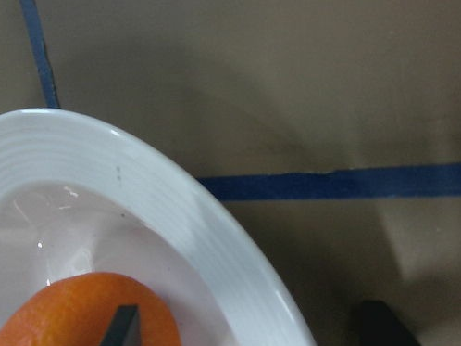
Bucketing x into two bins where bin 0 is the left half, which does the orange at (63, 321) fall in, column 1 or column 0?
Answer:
column 0
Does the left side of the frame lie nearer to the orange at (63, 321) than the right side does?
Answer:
yes
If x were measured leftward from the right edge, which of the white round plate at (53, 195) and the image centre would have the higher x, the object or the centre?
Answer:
the object
